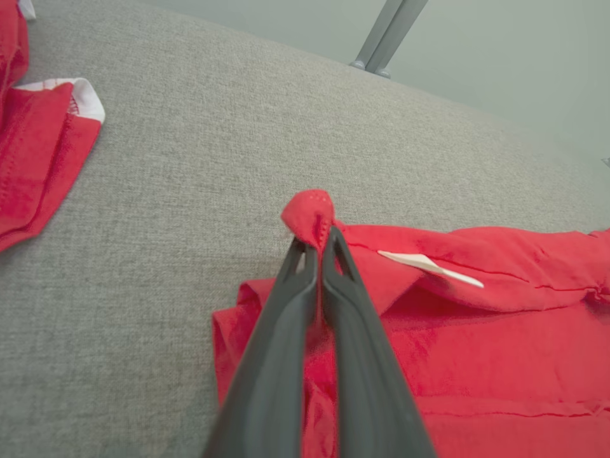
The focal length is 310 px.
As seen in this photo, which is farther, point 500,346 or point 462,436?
point 500,346

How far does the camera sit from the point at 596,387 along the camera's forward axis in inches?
7.50

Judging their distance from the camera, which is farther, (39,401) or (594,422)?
(594,422)

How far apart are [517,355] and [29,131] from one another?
0.877 feet

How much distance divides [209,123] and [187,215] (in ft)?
0.215

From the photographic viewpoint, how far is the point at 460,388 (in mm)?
154

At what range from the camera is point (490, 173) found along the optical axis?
0.280 metres

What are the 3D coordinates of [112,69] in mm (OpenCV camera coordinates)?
(-112, -93, 174)

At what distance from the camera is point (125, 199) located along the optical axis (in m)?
0.135

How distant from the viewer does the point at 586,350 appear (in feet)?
0.666

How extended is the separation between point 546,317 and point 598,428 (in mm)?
66

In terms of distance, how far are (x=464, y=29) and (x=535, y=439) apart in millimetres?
690

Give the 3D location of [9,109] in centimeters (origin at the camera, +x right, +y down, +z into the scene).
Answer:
(-12.6, -5.1, 12.6)

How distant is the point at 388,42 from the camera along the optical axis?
58.8cm

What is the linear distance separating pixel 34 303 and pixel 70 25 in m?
0.180

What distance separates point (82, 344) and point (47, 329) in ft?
0.041

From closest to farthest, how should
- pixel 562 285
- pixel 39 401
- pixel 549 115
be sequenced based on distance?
pixel 39 401 → pixel 562 285 → pixel 549 115

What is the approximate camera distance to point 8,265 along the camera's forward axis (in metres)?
0.107

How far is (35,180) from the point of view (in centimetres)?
11.8

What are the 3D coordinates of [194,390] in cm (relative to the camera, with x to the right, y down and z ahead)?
(-4.0, 5.8, 11.1)

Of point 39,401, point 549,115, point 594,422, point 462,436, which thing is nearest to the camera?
point 39,401

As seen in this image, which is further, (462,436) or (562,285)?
(562,285)

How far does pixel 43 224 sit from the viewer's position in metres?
0.116
